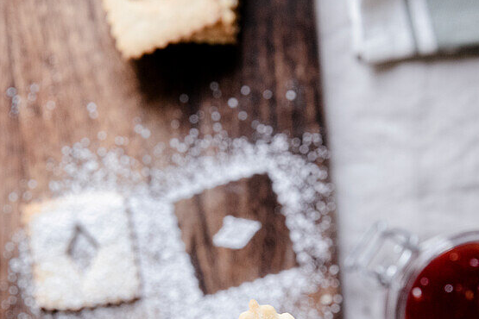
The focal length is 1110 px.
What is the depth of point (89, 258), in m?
0.453
